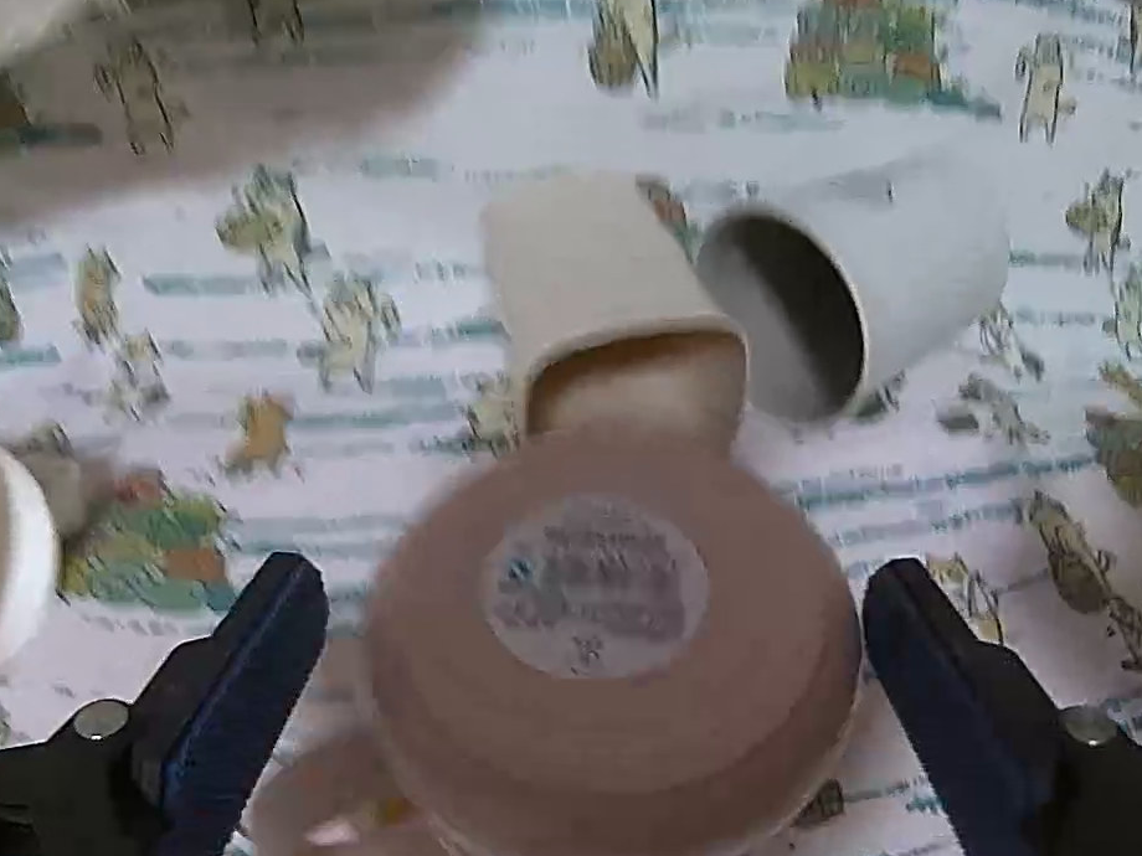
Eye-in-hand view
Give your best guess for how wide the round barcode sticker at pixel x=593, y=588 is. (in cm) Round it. 3 cm.
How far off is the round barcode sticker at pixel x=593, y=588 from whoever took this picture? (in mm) 114 mm.
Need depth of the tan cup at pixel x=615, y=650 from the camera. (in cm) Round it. 11 cm.
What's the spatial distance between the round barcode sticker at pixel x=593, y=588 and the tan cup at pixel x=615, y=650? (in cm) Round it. 1 cm.
